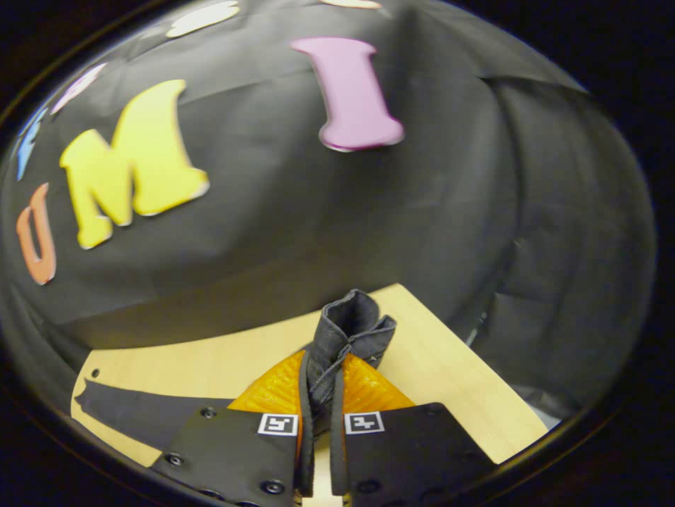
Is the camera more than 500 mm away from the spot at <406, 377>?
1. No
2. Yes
1
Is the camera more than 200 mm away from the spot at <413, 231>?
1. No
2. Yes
2
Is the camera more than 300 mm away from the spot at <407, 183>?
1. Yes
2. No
1
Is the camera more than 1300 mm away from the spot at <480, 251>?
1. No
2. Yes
1
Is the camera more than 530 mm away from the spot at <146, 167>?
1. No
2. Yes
1
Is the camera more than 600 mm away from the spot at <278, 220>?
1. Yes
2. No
2
